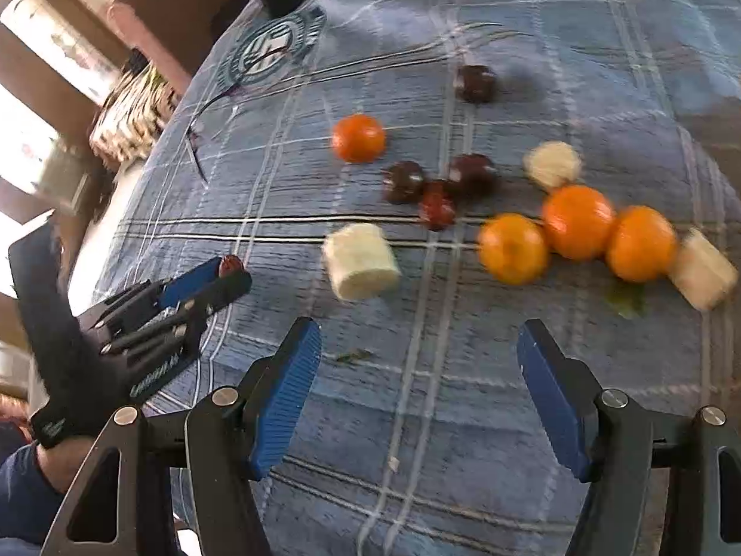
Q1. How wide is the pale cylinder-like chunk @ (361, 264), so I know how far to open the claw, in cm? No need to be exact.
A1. 4

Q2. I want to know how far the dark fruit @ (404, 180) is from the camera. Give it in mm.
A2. 210

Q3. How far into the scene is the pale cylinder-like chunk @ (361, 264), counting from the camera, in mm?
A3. 181

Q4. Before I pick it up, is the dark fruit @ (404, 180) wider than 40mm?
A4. no

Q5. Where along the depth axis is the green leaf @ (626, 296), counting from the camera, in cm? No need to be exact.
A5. 16

